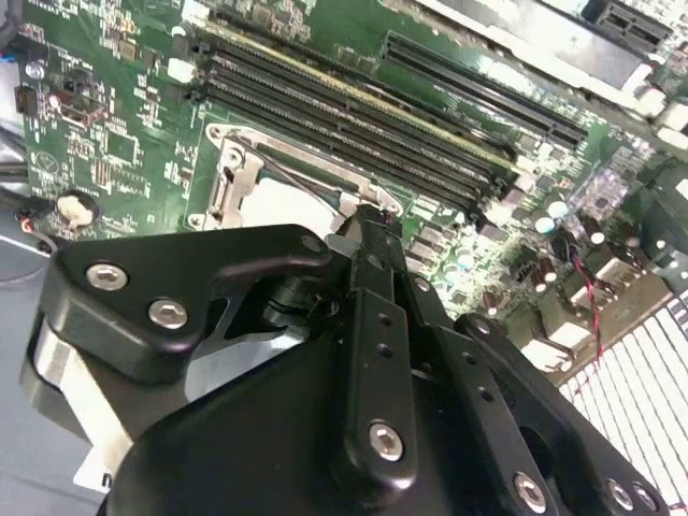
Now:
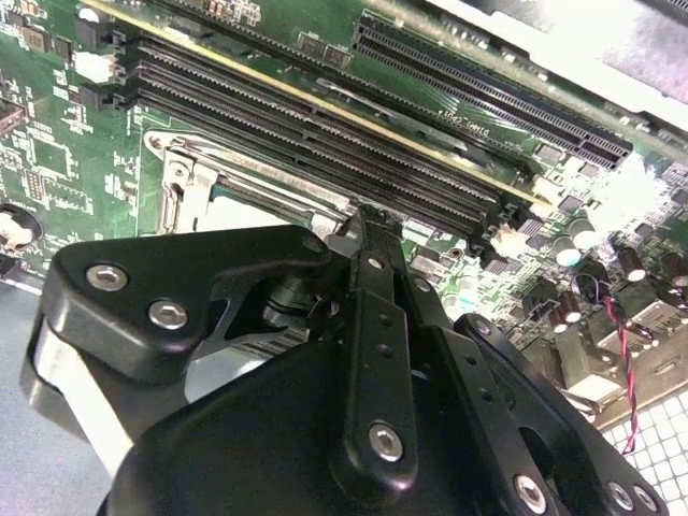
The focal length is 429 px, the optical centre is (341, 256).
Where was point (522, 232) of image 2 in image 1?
[508, 201]
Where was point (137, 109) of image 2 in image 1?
[201, 106]
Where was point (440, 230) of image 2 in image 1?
[443, 206]
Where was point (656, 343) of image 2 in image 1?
[616, 297]
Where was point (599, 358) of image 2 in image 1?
[573, 313]
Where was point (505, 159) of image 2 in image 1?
[494, 144]
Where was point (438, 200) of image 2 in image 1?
[442, 179]
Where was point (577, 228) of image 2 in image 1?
[551, 201]
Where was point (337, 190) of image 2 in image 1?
[361, 173]
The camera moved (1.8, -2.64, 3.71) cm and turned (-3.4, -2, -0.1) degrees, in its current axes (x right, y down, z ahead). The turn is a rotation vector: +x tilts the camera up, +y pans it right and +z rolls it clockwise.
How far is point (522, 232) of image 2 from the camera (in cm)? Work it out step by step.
Match in image 1: (508, 201)
Lens distortion: small
Corrected for the turn = (508, 201) rotated by (3.4, 2, 0.1) degrees = (527, 174)
Shift in y = 174 - 232 = -58 px
Pixels from centre = 174 - 256 = -82 px
Depth = (focal length * move down - pixels from centre * move ahead) / shift = (429 * (-2.64) - (-82) * 3.71) / (-58) = (-1132.56 - (-304.22)) / (-58) = -828.34 / (-58) = 14.3 cm
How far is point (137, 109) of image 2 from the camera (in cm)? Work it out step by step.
Match in image 1: (201, 106)
Lens distortion: small
Corrected for the turn = (201, 106) rotated by (3.4, 2, 0.1) degrees = (215, 78)
Shift in x = 215 - 137 = 78 px
Pixels from centre = 215 - 341 = -126 px
Depth = (focal length * move right - pixels from centre * move ahead) / shift = (429 * 1.8 - (-126) * 3.71) / 78 = (772.2 - (-467.46)) / 78 = 1239.66 / 78 = 15.9 cm
